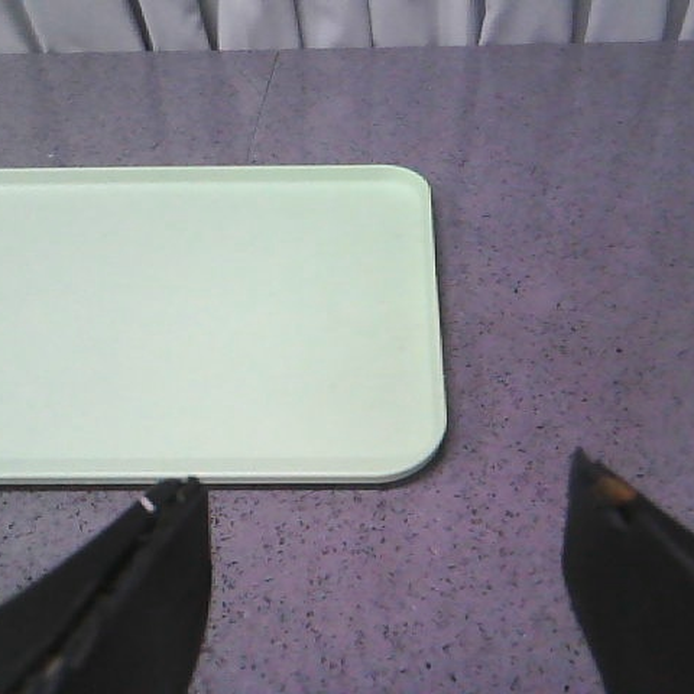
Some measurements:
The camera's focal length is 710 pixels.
Q: Is the light-green tray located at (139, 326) less than 20 centimetres from the gripper's fingertips? Reply YES or NO.
A: NO
